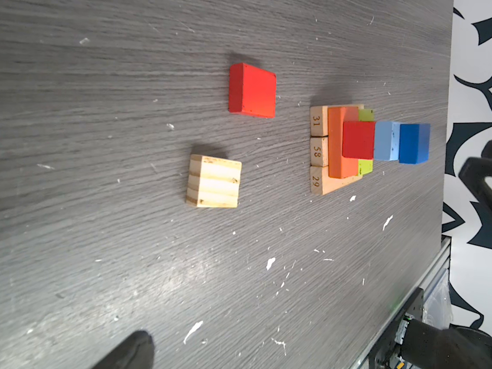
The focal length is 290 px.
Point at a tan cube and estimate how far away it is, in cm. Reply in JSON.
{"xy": [215, 173], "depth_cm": 17.8}
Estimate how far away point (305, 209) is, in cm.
27.2
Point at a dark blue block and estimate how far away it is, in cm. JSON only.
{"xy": [414, 147], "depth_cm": 23.3}
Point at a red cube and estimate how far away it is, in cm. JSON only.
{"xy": [252, 92], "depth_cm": 19.2}
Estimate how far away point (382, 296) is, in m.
0.430
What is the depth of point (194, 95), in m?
0.178
